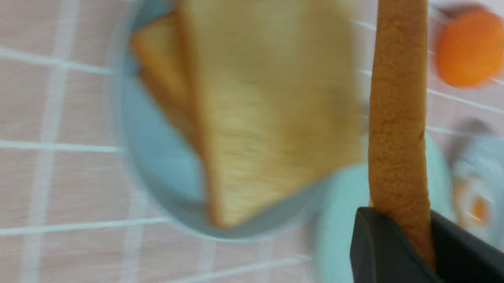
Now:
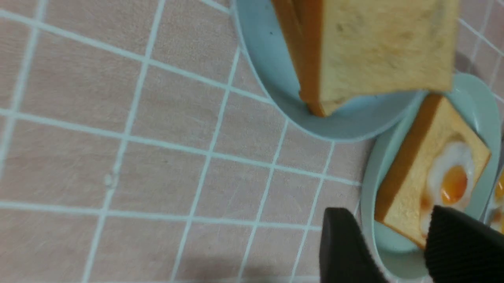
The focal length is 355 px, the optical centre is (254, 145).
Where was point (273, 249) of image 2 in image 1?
out of view
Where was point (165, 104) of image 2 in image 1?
[68, 264]
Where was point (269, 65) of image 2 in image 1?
[174, 186]
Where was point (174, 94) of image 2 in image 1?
[76, 250]
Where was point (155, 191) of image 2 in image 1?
out of view
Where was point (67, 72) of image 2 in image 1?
out of view
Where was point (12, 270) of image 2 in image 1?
out of view
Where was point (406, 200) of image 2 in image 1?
hidden
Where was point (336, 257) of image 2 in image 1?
on the gripper
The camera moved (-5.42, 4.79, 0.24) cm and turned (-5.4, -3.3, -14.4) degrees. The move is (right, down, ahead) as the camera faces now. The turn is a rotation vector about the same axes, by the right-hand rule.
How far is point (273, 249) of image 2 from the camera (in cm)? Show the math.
In image 1: out of view, so can't triangulate
Estimated depth ≈ 29.0 cm
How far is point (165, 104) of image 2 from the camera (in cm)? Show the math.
In image 1: (68, 264)
Lens distortion: small
With the camera's turn undone = (68, 264) rotated by (5.4, 3.3, 14.4) degrees = (78, 181)
Disparity in x = 78 - 165 = -87 px
Pixels from centre = 78 - 254 = -176 px
Depth = (focal length * move right - pixels from centre * move ahead) / disparity = (355 * (-5.42) - (-176) * 0.24) / (-87) = (-1924.1 - (-42.24)) / (-87) = -1881.86 / (-87) = 21.6 cm
